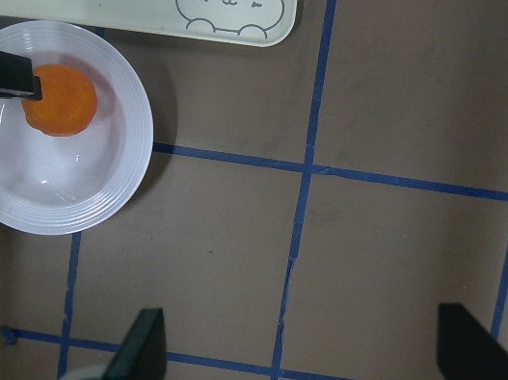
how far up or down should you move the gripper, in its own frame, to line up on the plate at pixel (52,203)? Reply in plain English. The gripper's vertical error to the plate at pixel (52,203), expressed in its own frame, is 1.2 inches down.
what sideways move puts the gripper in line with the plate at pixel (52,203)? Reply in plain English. The lateral offset of the plate at pixel (52,203) from the gripper fingertips is 9.6 inches to the left.
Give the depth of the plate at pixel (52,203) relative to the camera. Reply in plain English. As far as I can tell, the plate at pixel (52,203) is 19.2 inches from the camera.
